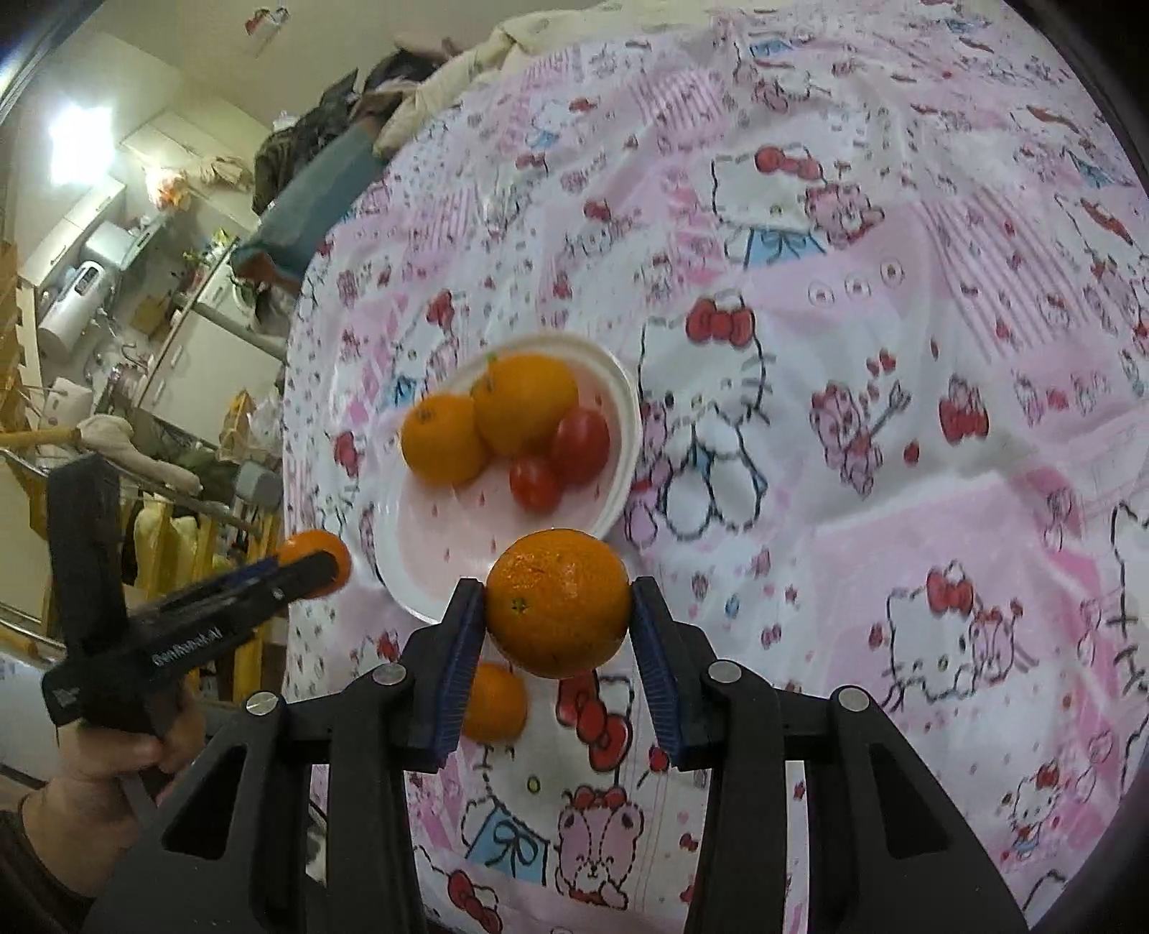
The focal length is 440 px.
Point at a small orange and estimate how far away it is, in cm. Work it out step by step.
Pixel: (440, 442)
Edge pixels: (429, 396), (455, 484)
Size in the image = √((455 − 429)² + (484 − 396)²) = 92 px
True size ≈ 6.0 cm
Distance = focal length × true size / size in the image = 440 × 6.0 / 92 = 28.7 cm
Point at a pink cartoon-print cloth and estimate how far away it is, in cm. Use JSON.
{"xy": [855, 241], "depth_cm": 17.7}
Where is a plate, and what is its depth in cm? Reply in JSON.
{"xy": [436, 537], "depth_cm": 29.0}
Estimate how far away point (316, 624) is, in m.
0.31
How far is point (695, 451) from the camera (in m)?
0.20
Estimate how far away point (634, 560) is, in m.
0.20
